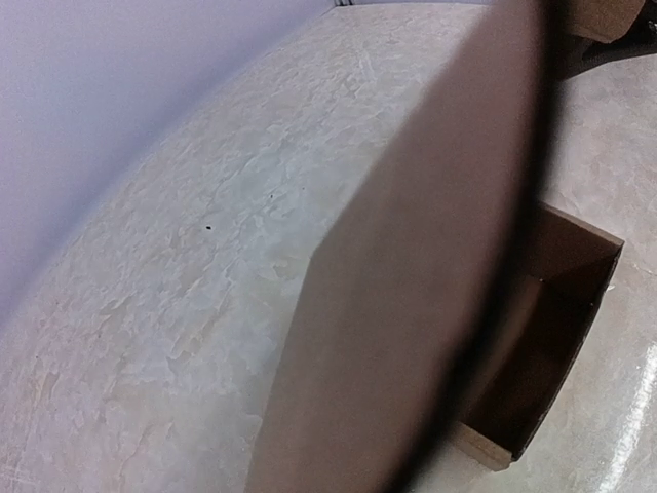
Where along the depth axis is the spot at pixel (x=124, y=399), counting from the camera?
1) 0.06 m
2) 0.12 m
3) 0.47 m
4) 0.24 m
4
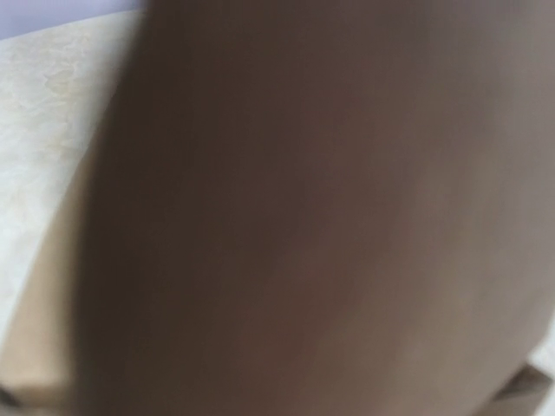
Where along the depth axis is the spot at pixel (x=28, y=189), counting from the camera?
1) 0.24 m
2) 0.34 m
1
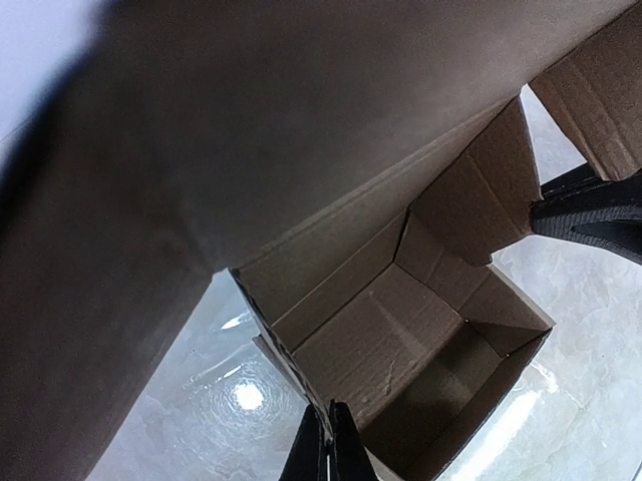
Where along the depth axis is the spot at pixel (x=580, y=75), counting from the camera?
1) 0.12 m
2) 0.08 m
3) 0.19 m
2
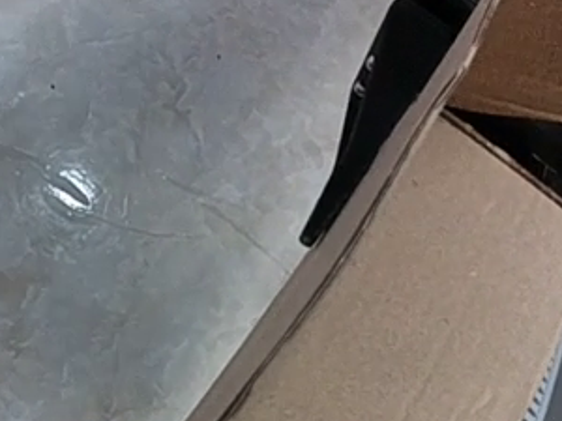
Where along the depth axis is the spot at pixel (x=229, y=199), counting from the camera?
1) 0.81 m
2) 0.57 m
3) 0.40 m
3
